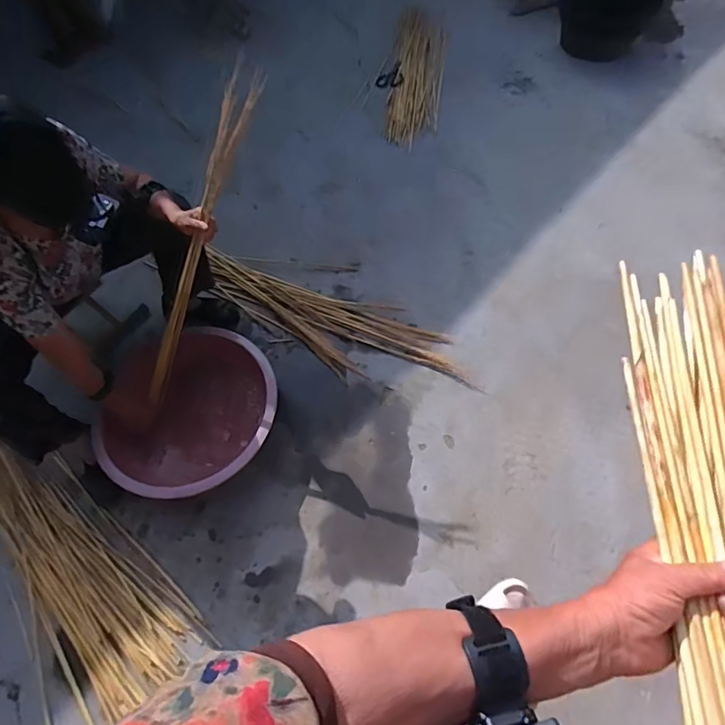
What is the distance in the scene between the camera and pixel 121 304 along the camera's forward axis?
150.4 cm

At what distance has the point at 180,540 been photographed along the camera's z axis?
4.075ft

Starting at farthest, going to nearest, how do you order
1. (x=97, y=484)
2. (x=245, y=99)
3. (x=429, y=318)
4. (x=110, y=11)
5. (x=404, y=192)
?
(x=110, y=11) > (x=404, y=192) > (x=429, y=318) > (x=97, y=484) > (x=245, y=99)

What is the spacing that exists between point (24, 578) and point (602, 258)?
1.84 m

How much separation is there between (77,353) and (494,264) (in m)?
1.27

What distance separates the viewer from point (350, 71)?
2.25m

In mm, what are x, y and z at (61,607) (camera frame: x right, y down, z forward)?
(-726, 591, 1160)

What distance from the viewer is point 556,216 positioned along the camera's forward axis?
1.74 metres

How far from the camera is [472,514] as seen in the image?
4.094ft

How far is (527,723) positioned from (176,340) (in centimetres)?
114.4

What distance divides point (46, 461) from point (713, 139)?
2.55 metres

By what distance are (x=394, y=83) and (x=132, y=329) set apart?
1.56 metres

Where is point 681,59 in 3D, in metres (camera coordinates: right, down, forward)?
(1.396, -1.330, 2.111)

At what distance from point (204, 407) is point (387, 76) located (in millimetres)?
1749

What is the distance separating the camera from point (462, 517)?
124.8 cm

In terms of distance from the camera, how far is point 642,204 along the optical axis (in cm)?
173.7

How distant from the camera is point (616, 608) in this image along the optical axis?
0.33 m

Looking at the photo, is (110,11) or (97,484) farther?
(110,11)

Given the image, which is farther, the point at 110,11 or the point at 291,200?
the point at 110,11

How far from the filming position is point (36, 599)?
1.15 m

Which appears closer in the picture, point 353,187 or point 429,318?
point 429,318

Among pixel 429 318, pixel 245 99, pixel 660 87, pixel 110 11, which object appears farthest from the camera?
pixel 110 11

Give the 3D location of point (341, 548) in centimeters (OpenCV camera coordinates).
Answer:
(-5.4, 47.6, 123.2)
